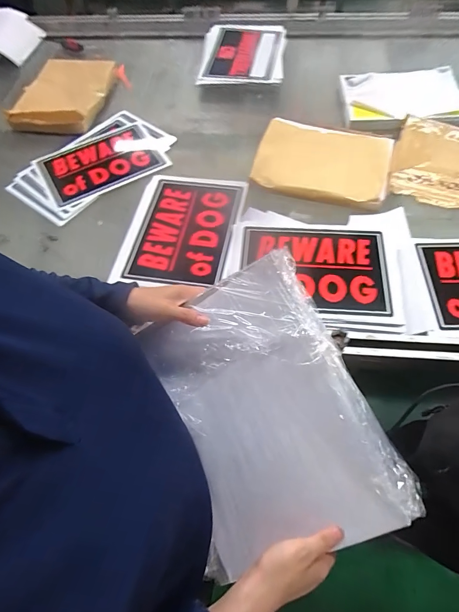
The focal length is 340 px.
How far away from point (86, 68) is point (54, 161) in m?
0.54

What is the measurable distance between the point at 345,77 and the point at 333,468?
1.24 meters

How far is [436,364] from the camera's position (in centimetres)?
63.1

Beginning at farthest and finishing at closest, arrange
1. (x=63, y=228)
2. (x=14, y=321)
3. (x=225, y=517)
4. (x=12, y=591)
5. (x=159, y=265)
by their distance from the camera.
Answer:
1. (x=63, y=228)
2. (x=159, y=265)
3. (x=225, y=517)
4. (x=14, y=321)
5. (x=12, y=591)

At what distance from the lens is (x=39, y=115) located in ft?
3.67

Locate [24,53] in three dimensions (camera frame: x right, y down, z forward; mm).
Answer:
(-800, -982, 1410)

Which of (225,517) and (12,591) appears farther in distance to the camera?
(225,517)

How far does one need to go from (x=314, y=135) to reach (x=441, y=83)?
48.6 cm

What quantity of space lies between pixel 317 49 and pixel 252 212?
0.94 meters

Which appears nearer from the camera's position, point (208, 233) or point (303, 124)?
point (208, 233)

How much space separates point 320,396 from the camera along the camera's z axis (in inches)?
15.66

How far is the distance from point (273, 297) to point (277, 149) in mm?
719

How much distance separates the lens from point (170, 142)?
3.556 ft

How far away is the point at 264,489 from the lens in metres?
0.41

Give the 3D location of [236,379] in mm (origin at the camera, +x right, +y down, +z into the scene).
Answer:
(10, 100, 444)

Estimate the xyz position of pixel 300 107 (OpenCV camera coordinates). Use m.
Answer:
(0.224, -0.611, 1.066)

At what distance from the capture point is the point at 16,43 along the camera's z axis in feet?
4.66

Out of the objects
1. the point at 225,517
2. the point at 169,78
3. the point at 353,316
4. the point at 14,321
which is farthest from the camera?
the point at 169,78

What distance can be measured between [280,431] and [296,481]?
61 millimetres

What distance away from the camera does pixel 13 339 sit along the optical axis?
234mm

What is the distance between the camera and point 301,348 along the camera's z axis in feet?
1.35

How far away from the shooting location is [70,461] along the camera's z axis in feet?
0.72

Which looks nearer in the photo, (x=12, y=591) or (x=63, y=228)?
(x=12, y=591)
